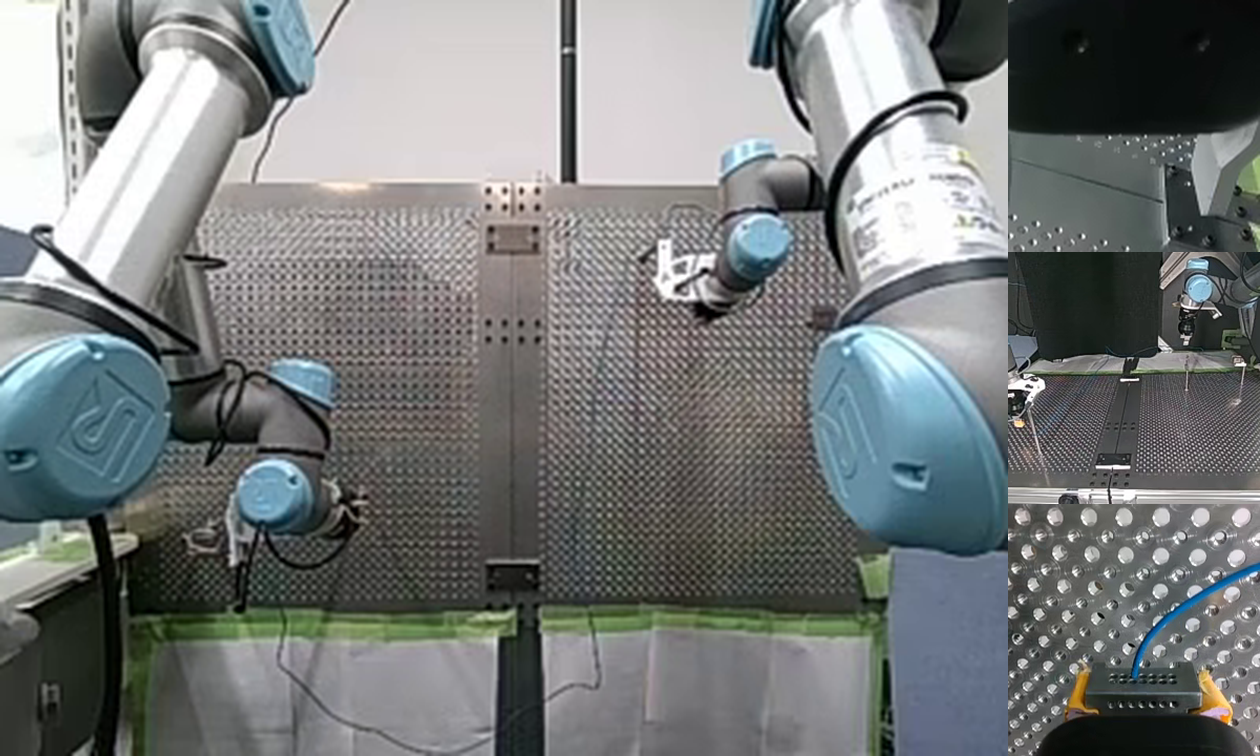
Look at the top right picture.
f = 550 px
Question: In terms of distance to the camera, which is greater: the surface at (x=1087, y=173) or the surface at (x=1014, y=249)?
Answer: The surface at (x=1087, y=173)

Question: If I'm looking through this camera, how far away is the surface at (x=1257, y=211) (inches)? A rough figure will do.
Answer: 22 inches

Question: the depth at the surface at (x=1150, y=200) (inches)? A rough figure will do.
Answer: 20 inches

